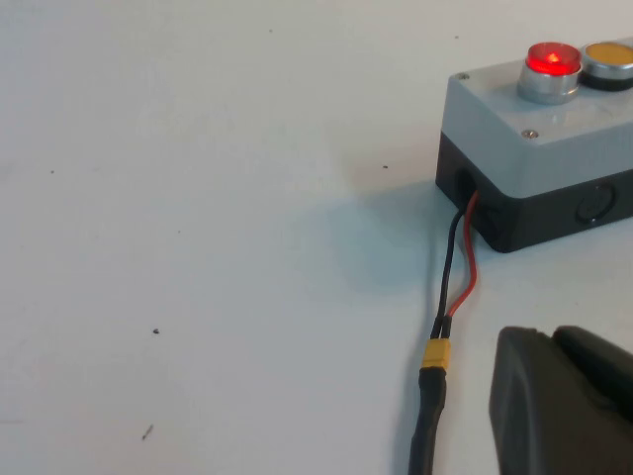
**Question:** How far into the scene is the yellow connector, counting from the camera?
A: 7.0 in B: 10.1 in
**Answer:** B

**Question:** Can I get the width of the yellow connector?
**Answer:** 0.4 in

